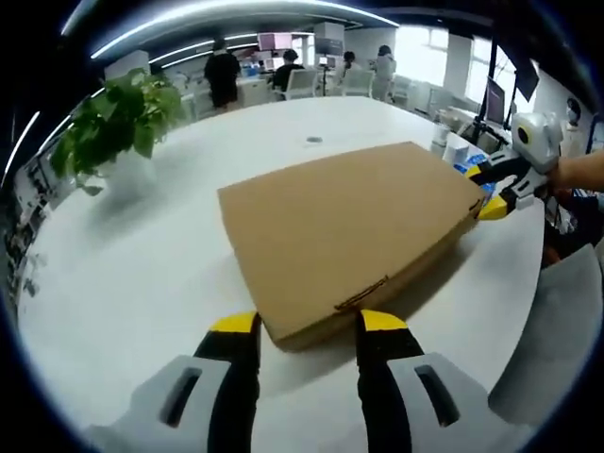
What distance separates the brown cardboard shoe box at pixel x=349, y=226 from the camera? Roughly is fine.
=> 14 cm
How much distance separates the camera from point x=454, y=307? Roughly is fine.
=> 18 cm
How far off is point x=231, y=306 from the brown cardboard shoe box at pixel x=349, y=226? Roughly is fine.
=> 15 cm
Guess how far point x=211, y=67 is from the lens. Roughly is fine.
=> 161 cm
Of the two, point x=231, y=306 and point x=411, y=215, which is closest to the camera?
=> point x=411, y=215
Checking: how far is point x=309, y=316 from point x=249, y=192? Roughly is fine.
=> 12 cm
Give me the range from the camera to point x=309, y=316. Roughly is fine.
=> 10 cm
